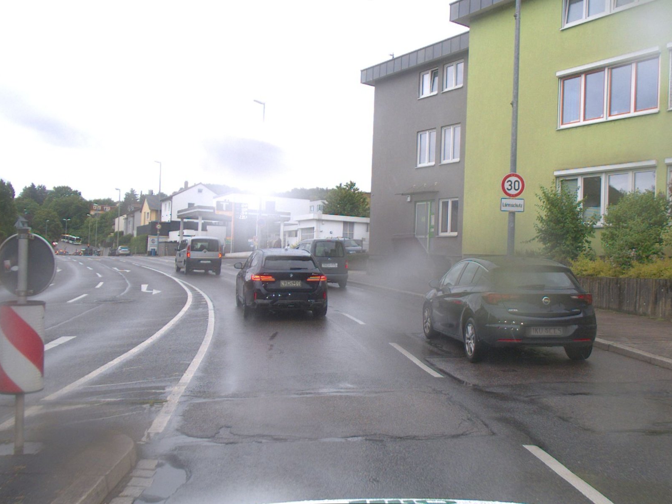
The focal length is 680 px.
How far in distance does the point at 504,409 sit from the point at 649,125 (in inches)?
568

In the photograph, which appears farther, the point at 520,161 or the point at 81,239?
the point at 520,161

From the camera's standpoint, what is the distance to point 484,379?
8.61 m

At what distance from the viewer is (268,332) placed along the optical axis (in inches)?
561

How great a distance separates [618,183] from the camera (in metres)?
24.4

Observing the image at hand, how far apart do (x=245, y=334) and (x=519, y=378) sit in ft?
23.4

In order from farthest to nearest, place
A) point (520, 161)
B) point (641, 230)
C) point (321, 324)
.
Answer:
point (520, 161) > point (641, 230) > point (321, 324)

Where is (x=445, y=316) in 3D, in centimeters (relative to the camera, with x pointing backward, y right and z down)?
(-1106, 180, 100)

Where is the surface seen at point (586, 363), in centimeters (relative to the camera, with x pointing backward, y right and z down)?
(-876, 329, 140)

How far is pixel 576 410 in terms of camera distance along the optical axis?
28.0 feet

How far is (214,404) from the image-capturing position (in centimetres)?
712

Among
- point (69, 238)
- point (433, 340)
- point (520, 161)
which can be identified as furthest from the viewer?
point (520, 161)

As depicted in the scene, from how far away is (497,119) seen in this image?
25014 millimetres

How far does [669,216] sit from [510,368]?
1177 cm

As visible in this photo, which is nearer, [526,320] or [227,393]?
[227,393]

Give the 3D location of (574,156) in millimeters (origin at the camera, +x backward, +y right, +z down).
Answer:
(-22053, 7870, -3005)

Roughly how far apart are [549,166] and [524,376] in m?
15.8

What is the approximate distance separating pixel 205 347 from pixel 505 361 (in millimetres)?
4834

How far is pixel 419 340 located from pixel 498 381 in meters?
3.33

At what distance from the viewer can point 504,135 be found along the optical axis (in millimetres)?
24682

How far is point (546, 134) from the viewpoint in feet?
75.7

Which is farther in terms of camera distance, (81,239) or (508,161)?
(508,161)

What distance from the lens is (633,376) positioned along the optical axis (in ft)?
27.6
